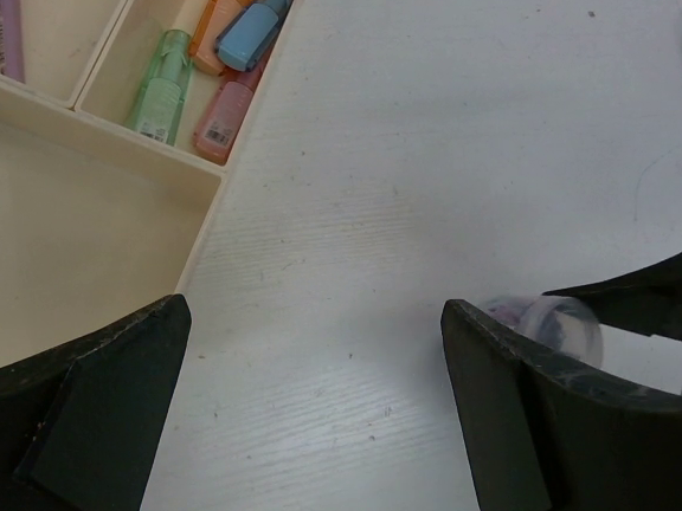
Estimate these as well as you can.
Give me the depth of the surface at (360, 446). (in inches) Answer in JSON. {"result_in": 12}
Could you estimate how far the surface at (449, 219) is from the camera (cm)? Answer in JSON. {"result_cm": 34}
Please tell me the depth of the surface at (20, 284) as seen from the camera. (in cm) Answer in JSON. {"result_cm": 25}
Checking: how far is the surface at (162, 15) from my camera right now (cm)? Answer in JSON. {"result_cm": 27}
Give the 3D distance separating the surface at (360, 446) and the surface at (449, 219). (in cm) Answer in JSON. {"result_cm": 17}
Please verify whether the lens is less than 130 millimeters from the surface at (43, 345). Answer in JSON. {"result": false}
